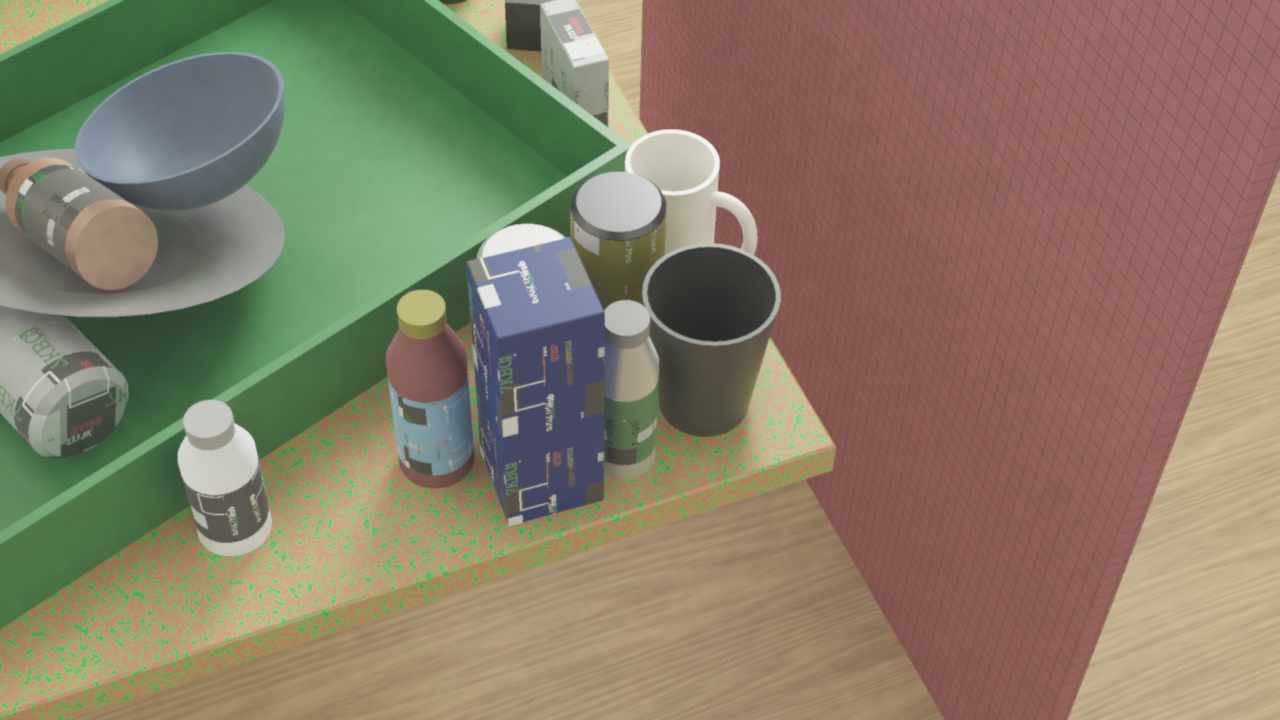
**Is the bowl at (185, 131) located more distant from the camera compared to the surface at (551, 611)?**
no

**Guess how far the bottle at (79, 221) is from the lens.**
124 cm

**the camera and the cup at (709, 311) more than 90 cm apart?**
yes

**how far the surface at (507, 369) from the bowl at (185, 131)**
42 cm

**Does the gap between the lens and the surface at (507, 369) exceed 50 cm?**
yes

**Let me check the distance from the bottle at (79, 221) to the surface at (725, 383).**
44 cm

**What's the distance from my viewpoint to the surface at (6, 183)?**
135 cm

